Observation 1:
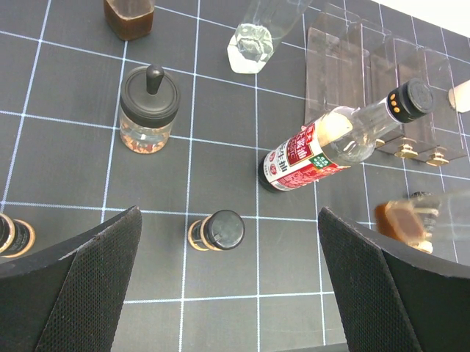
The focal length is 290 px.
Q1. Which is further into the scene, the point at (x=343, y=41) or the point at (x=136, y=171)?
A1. point at (x=343, y=41)

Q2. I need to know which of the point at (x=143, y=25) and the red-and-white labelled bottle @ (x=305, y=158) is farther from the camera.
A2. point at (x=143, y=25)

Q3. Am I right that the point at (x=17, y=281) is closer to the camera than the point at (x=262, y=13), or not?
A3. Yes

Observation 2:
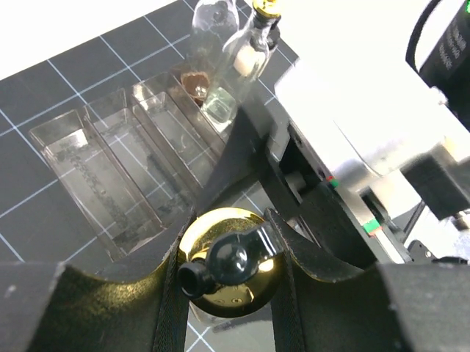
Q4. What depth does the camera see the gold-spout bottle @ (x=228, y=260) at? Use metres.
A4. 0.087

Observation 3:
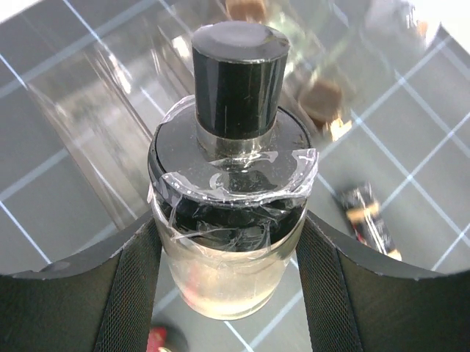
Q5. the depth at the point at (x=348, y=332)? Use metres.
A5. 0.078

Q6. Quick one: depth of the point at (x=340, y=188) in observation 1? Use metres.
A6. 0.492

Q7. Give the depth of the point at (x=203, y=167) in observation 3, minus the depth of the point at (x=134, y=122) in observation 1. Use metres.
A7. -0.219

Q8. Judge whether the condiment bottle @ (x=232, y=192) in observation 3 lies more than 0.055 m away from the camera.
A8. Yes

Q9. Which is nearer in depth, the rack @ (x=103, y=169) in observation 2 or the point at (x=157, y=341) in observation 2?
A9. point at (x=157, y=341) in observation 2

